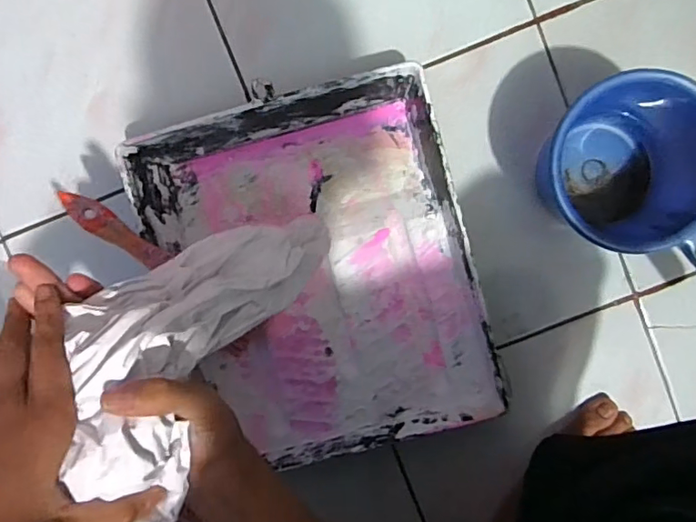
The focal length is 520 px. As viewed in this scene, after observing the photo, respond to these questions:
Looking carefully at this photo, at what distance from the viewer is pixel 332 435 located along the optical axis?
53.9 centimetres

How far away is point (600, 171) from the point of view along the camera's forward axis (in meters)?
0.51

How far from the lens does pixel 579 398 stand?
54.1cm

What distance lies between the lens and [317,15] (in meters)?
0.53

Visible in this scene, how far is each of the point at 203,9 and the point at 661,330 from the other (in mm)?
590

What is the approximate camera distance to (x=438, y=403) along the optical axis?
520 mm

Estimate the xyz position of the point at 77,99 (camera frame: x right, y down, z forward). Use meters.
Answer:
(-0.280, -0.168, 0.569)

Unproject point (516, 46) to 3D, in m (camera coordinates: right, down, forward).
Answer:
(0.172, -0.219, 0.520)

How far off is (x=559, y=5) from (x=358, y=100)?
22.4 cm

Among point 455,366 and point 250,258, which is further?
point 455,366

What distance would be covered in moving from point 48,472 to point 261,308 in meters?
0.16

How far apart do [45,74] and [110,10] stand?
0.10m

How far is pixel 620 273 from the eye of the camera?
533mm

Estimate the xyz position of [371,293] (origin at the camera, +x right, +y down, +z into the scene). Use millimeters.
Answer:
(24, 32, 523)

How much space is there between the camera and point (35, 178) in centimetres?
57.6

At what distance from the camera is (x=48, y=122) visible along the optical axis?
0.57 m

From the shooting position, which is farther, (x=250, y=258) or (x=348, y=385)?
(x=348, y=385)

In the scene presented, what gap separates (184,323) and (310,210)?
24.0 centimetres

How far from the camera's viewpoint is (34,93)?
57.1 cm

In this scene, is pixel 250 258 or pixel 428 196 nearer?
pixel 250 258

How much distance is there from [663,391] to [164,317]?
520 mm
